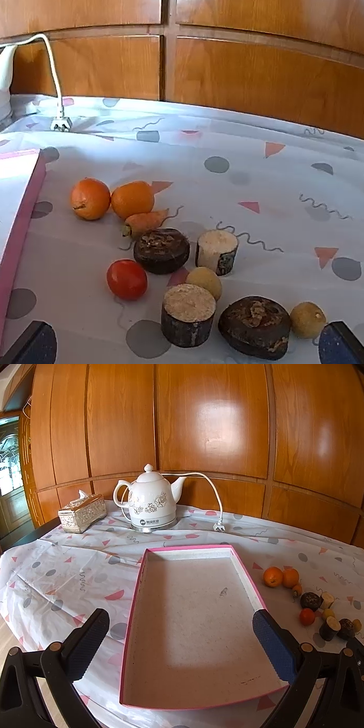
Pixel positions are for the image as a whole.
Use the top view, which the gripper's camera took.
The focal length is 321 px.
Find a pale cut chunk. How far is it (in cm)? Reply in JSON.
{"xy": [217, 251], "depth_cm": 24.7}
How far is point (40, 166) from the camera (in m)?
0.335
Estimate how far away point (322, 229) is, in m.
0.315
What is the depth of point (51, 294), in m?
0.225
